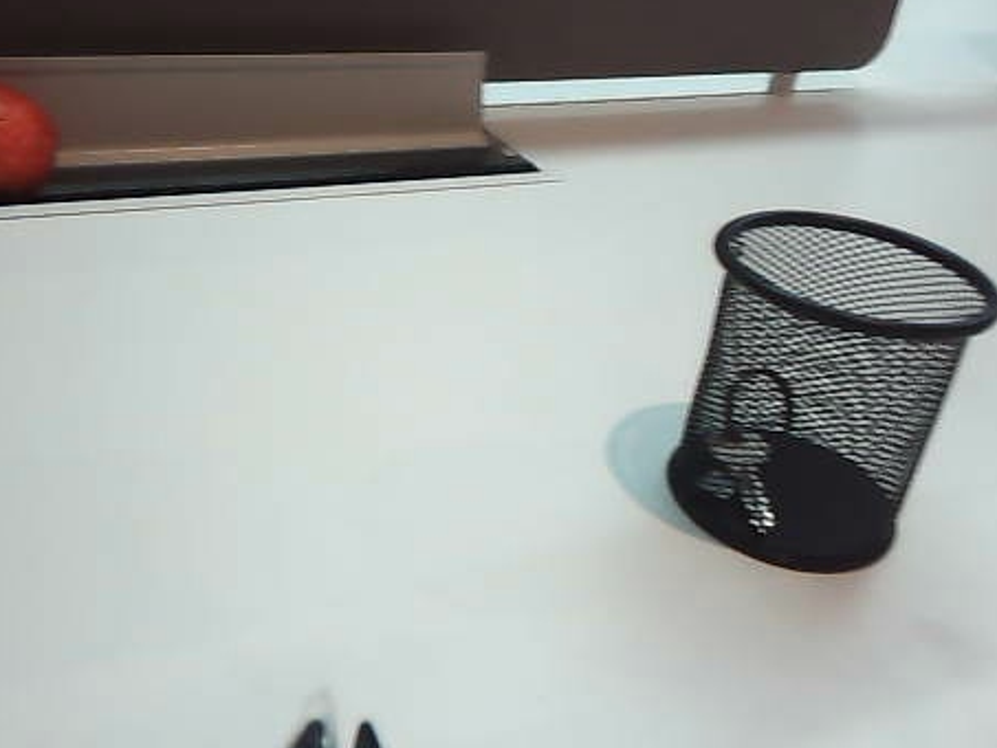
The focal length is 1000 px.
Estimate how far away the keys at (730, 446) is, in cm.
35.9
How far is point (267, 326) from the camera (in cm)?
46.1
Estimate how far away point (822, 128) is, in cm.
82.0
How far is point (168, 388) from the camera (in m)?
0.410
